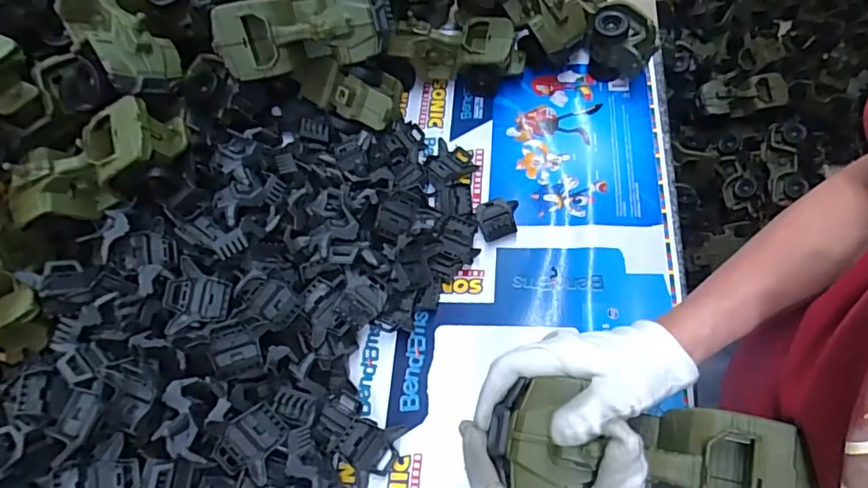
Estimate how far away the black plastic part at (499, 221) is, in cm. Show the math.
Endpoints: (496, 199), (496, 241)
Actual size ≈ 4.9 cm
Apparent size = 241 - 199 = 42 px
Focal length ≈ 540 px
Distance from the camera = focal length × actual size / apparent size = 540 × 4.9 / 42 = 63.0 cm
